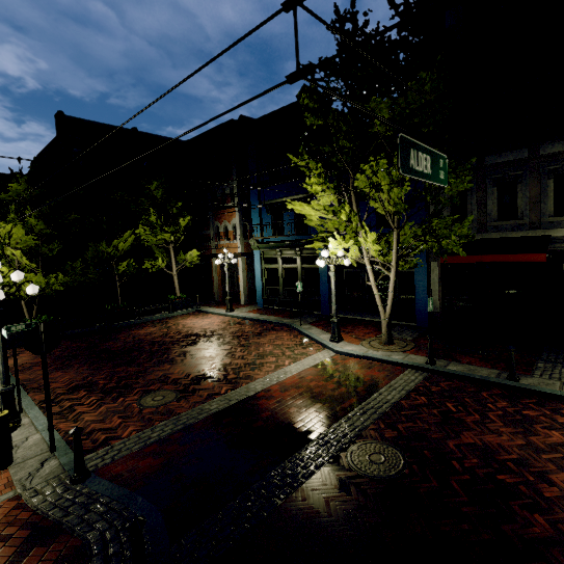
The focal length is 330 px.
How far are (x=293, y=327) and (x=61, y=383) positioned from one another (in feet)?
28.5

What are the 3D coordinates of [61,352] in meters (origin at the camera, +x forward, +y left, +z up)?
(13.92, 8.89, -2.81)

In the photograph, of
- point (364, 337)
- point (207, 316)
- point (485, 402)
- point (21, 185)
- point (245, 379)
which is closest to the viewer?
point (485, 402)

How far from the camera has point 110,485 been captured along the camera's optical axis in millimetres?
5600

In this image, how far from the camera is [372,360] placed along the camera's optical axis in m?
10.6

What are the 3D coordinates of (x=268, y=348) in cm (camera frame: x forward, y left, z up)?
(1266, 49, -246)

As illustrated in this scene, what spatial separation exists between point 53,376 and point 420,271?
13.7 meters

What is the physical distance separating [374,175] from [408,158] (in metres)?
6.01

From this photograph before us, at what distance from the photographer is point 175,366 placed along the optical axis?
11.4 m

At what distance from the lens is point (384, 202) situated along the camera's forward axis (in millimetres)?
10395

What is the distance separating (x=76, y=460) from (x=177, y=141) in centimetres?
2823

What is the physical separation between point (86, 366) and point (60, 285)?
20.5 feet

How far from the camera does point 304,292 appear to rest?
18446 mm

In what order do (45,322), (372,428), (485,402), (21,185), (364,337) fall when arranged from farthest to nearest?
(45,322) > (21,185) > (364,337) > (485,402) > (372,428)

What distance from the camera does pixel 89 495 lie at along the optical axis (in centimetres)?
541

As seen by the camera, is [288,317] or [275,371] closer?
[275,371]

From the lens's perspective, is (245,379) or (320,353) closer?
(245,379)

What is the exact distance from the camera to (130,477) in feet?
19.5

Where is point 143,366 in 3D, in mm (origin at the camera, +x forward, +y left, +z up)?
(11610, 4671, -2819)

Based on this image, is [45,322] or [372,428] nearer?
[372,428]

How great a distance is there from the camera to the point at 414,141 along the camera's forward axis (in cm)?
407

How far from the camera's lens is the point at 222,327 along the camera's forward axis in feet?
54.0

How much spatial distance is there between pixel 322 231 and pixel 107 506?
35.7 ft
